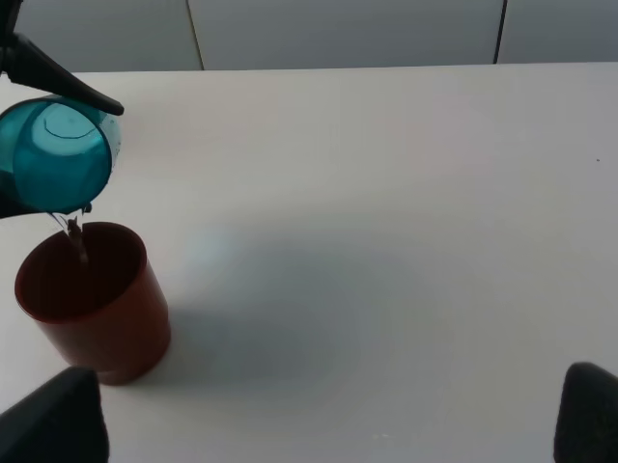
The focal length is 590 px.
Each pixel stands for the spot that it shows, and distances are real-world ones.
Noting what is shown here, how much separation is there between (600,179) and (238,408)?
1.131 ft

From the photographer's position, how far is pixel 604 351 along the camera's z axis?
381 mm

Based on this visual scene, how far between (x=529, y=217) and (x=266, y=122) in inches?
10.03

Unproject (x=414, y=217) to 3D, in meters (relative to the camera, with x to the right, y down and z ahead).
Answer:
(0.084, -0.012, 0.474)

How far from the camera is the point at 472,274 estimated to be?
16.97 inches

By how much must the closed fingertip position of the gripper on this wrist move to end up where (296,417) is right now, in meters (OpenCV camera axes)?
(-0.011, 0.084, 0.244)

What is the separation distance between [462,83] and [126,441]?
44.5 centimetres

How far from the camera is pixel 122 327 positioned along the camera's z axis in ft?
1.09

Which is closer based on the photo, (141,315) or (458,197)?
(141,315)

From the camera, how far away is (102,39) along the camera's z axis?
0.75 metres

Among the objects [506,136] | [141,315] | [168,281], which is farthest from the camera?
[506,136]

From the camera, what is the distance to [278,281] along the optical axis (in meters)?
0.44

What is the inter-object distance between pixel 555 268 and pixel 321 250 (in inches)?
6.77

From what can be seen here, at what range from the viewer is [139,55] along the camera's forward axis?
75.8 centimetres

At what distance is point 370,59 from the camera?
728 mm

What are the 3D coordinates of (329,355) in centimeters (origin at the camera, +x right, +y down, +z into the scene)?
(1.2, 8.2, 39.1)

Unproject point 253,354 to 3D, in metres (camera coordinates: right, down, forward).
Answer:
(-0.039, 0.082, 0.395)

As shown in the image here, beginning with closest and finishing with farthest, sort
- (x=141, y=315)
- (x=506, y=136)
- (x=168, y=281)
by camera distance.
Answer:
(x=141, y=315)
(x=168, y=281)
(x=506, y=136)

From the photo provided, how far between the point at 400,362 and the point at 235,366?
10.9cm

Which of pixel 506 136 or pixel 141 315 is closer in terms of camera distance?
pixel 141 315

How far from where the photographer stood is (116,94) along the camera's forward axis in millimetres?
604

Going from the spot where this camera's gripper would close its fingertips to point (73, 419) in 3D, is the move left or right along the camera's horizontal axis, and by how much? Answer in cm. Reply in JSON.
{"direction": "left", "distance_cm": 4.7}

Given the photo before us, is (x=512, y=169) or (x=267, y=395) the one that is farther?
(x=512, y=169)

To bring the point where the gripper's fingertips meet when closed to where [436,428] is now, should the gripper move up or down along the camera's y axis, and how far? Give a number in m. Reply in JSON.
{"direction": "down", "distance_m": 0.088}

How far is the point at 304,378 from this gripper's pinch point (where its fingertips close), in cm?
26.9

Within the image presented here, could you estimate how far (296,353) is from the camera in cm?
39.4

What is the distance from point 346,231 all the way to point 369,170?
0.244 ft
